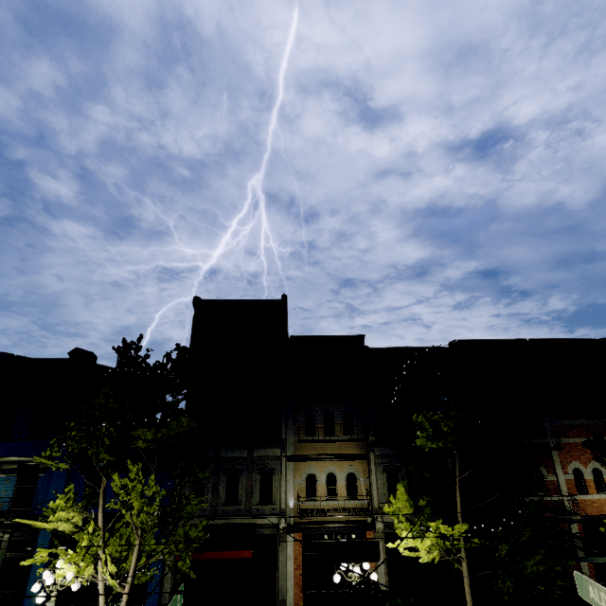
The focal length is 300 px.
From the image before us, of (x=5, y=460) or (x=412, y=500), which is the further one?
(x=5, y=460)

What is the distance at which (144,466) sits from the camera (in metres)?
14.7

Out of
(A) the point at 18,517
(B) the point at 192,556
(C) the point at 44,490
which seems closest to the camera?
(B) the point at 192,556

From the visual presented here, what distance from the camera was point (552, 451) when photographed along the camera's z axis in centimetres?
1524

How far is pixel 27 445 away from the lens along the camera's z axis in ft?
48.4

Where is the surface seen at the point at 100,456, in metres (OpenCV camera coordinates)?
(-7.07, 5.38, 10.59)

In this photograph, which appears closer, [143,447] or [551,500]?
[143,447]

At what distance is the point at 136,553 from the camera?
10.8 metres

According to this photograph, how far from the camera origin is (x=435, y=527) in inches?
376

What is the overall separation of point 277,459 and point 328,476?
264 centimetres

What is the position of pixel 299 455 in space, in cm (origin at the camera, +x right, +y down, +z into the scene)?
(-16, 753, 1493)

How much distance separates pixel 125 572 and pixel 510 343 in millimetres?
20665

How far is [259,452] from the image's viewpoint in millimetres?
14969

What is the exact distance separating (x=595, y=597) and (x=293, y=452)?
11.0 meters

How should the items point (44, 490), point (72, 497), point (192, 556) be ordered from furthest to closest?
1. point (44, 490)
2. point (192, 556)
3. point (72, 497)

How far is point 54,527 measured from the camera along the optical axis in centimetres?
1056

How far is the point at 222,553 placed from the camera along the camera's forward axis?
12141 millimetres

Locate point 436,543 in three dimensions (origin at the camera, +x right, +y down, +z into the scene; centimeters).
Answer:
(433, 781, 986)

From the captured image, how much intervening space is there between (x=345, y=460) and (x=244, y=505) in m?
5.16

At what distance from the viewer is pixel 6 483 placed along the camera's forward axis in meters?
14.2

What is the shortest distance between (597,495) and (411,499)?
10.4 meters

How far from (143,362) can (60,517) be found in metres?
5.21

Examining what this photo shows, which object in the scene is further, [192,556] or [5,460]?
[5,460]
